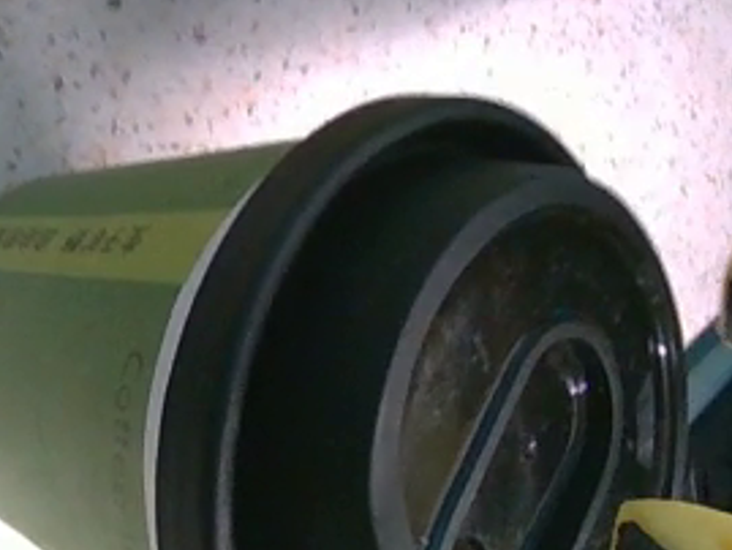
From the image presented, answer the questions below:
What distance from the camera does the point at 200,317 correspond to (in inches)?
4.55

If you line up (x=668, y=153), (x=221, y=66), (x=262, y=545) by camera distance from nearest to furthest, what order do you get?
1. (x=262, y=545)
2. (x=221, y=66)
3. (x=668, y=153)

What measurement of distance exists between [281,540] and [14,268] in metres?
0.07

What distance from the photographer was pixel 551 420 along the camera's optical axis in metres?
0.14

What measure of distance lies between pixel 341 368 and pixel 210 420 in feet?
0.05

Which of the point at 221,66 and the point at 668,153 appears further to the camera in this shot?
the point at 668,153

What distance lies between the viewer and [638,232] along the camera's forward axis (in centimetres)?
14.5

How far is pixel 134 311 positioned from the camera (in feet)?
0.43

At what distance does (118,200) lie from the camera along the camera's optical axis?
0.511 feet

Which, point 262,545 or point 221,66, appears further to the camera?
point 221,66

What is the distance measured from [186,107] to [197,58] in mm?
12

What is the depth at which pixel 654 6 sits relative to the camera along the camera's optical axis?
0.40m

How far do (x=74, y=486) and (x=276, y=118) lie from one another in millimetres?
142

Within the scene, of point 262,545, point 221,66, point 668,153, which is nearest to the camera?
point 262,545

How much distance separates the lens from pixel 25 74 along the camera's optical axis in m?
0.21

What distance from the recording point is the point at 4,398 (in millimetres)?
152

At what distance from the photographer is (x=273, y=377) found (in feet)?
0.38

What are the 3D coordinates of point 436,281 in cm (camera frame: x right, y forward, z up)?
(0.7, 11.4, -0.1)

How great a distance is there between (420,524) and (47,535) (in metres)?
0.06

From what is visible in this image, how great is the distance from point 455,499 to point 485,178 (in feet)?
0.12

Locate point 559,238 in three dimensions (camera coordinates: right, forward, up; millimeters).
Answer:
(24, 133, 5)

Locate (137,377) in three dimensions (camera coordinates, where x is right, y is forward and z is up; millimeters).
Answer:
(-27, 126, -12)
